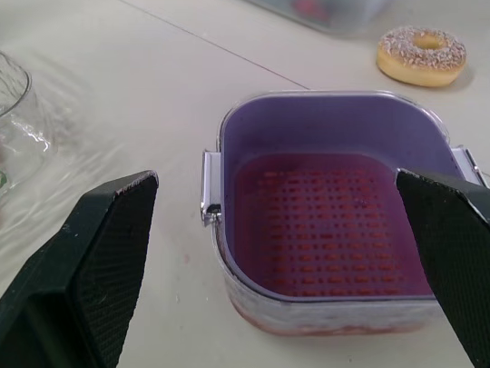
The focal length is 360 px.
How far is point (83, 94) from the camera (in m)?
0.35
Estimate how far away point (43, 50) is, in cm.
40.7
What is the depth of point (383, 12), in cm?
46.1
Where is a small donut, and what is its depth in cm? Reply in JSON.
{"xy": [422, 56], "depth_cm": 35.7}
